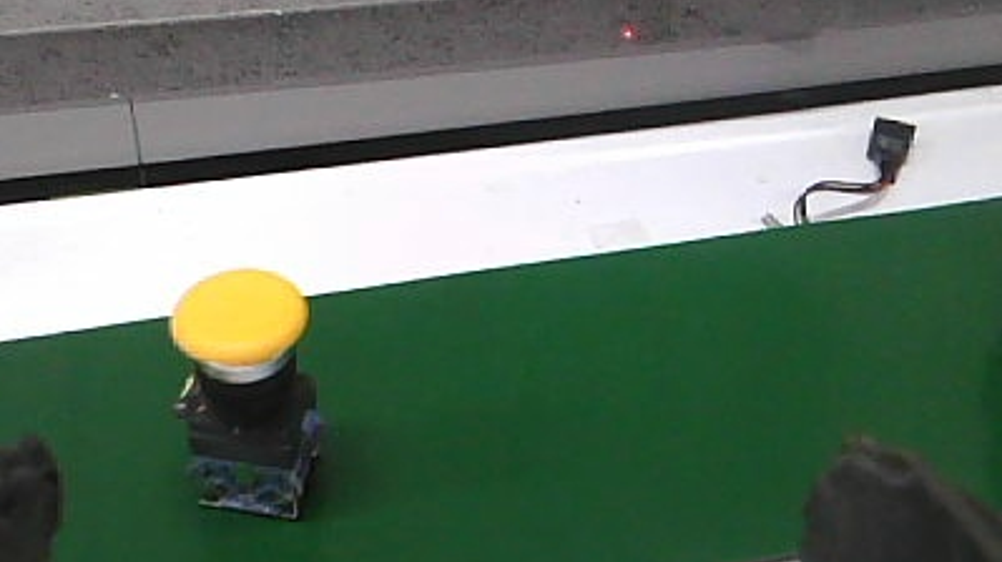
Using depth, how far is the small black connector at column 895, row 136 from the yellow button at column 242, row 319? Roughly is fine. It comes to 44 cm.
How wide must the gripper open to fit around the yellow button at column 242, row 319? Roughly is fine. It's about 4 cm across.
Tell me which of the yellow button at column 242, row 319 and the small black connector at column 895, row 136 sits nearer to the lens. It looks like the yellow button is nearer.
